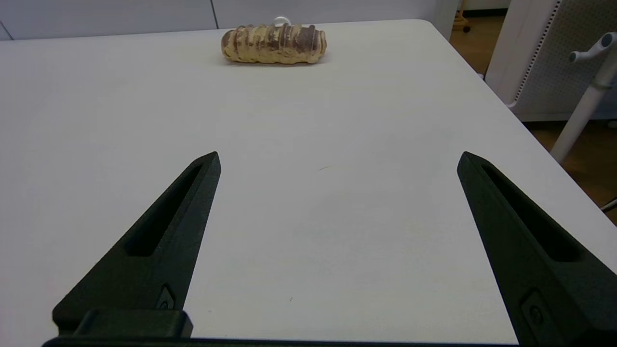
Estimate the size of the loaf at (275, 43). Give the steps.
Physical span ~ 15.6 cm
Edges: (221, 43), (326, 43)
Span in the image = 326 - 221 = 105 px
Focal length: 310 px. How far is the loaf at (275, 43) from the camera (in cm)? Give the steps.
Distance = focal length * physical span / span in the image = 310 * 15.6 / 105 = 46.1 cm
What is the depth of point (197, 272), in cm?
21.9
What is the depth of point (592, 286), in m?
0.071
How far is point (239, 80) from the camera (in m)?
0.447
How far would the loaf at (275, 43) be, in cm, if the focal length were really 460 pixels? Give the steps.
Distance = focal length * physical span / span in the image = 460 * 15.6 / 105 = 68.3 cm
